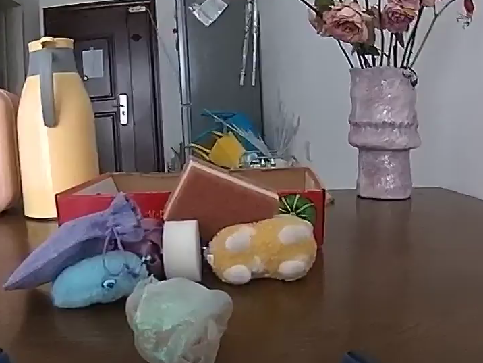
> Which side of the frame, right or left, holds the blue plush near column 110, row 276?
left
> Say the blue plush is blown leftward. Does it drift toward the middle or the edge of the image?
the edge
